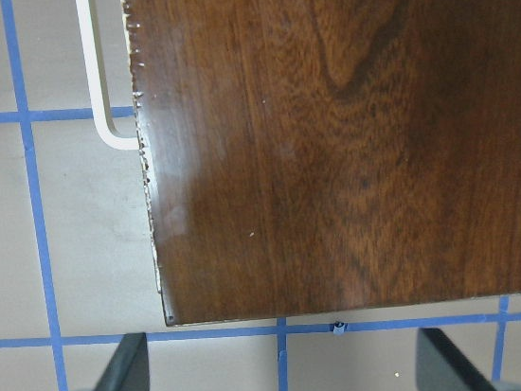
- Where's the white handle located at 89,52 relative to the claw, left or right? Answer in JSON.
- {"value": "left"}
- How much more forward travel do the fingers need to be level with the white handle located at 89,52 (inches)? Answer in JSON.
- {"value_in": 4.8}
